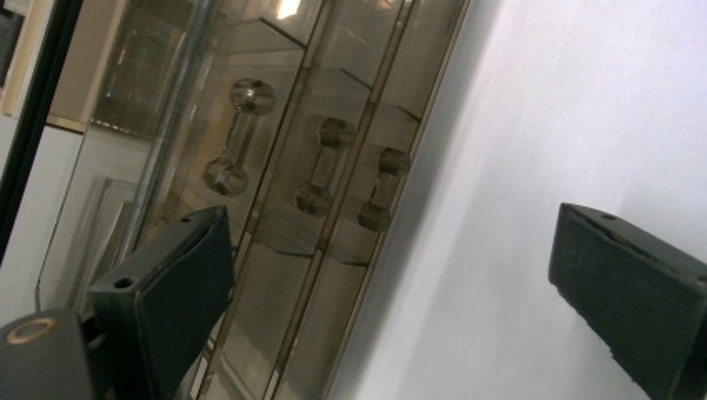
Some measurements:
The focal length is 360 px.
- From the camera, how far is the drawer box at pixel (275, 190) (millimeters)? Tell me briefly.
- 125 millimeters or so.
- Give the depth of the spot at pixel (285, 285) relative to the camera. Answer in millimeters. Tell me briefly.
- Somewhere near 140 millimeters.
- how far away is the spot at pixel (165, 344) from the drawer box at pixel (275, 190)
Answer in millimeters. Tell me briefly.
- Looks like 68 millimeters.
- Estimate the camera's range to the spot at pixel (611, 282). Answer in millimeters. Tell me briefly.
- Around 74 millimeters.
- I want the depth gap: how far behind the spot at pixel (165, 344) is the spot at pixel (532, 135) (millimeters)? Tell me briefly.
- Just about 71 millimeters.
